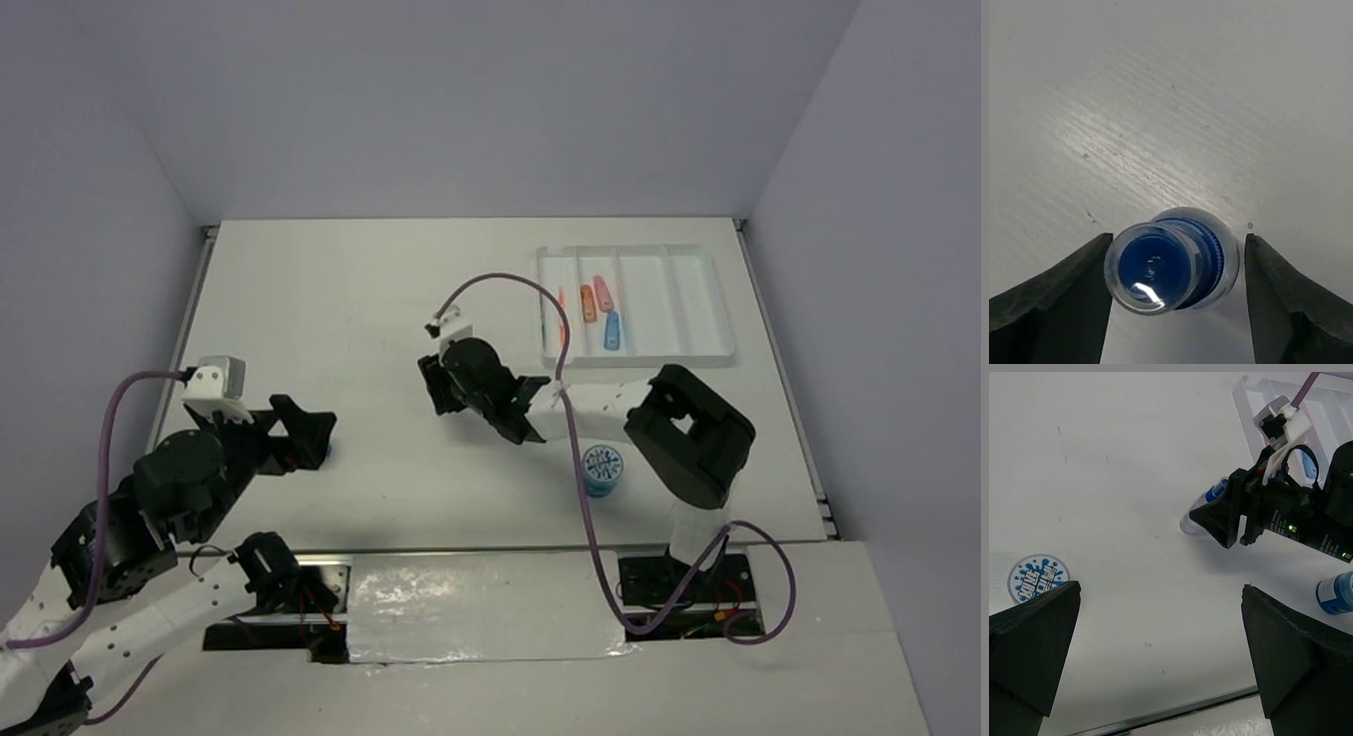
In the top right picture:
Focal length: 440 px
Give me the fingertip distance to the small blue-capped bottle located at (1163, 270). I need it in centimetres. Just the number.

7.1

